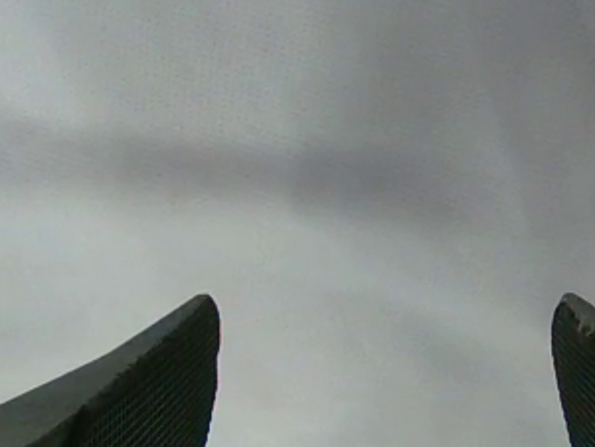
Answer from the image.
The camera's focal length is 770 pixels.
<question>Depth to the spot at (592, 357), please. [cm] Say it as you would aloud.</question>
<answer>Twelve centimetres</answer>
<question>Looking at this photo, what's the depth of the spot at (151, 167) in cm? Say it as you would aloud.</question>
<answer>Nineteen centimetres</answer>
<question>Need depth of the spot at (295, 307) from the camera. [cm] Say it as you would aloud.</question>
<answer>Twenty centimetres</answer>
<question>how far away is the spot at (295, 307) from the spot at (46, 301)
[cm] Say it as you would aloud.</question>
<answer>Seven centimetres</answer>
